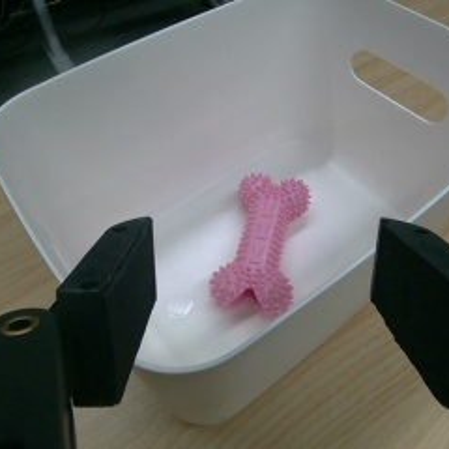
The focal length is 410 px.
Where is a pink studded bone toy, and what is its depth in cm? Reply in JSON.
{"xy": [260, 246], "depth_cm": 29.1}
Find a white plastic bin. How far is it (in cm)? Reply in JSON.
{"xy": [113, 113], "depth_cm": 25.8}
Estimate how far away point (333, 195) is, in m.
0.354
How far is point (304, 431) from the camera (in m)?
0.256
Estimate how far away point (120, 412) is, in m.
0.261
